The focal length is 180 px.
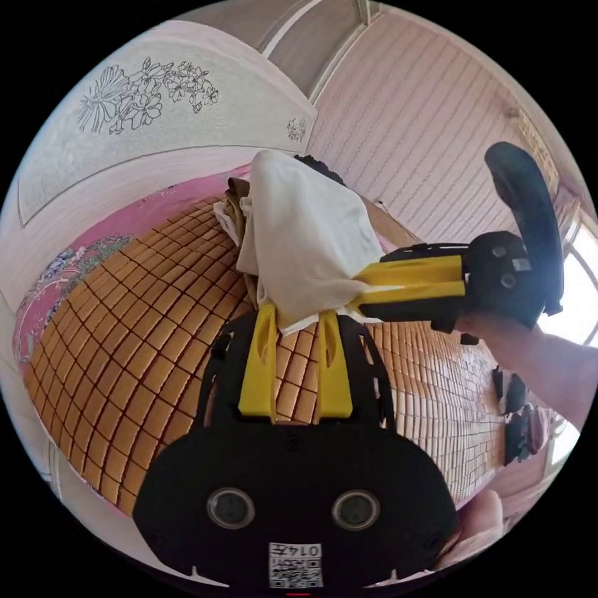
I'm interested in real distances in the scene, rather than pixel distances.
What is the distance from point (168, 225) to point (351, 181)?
1.662 meters

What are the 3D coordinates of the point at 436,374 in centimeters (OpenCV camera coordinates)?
(33.5, 17.2, 33.2)

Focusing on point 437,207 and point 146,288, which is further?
point 437,207

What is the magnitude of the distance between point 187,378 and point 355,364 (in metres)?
0.173

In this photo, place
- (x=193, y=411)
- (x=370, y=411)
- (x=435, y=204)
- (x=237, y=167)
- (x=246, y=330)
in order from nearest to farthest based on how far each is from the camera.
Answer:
(x=370, y=411) → (x=246, y=330) → (x=193, y=411) → (x=237, y=167) → (x=435, y=204)

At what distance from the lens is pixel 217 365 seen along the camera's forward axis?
0.075 metres

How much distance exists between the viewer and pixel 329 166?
130.7 cm

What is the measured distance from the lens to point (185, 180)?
1.263ft

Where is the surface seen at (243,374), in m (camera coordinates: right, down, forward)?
(-0.025, 0.031, 0.072)

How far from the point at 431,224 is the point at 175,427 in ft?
7.149

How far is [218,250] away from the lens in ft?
0.901

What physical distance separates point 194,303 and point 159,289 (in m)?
0.057

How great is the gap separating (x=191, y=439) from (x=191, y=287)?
21.9 centimetres

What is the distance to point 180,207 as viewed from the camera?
0.310m

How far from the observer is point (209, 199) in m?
0.367

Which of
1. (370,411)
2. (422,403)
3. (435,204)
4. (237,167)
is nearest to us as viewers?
(370,411)

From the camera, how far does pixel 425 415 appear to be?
0.796 feet

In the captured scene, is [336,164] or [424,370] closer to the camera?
[424,370]

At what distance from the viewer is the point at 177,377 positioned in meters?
0.149

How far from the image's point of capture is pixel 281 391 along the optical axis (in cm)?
19.0

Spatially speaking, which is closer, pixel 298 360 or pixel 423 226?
pixel 298 360

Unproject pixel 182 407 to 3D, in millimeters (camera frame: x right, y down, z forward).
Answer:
(-119, 104, 135)
